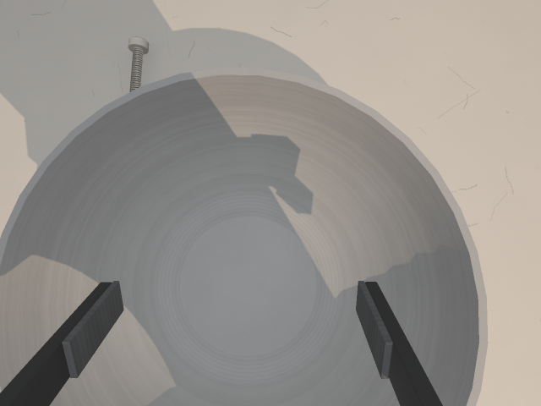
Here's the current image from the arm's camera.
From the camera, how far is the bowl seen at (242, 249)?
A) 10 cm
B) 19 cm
B

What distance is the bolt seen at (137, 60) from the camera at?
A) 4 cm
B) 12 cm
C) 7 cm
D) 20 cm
D

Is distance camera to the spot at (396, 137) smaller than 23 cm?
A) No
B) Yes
B

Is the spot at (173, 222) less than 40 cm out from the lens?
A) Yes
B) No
A

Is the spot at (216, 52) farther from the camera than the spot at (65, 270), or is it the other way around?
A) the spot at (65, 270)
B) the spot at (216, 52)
B

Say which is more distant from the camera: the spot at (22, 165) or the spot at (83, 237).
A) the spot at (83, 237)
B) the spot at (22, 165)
B

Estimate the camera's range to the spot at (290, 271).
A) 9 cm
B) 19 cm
B

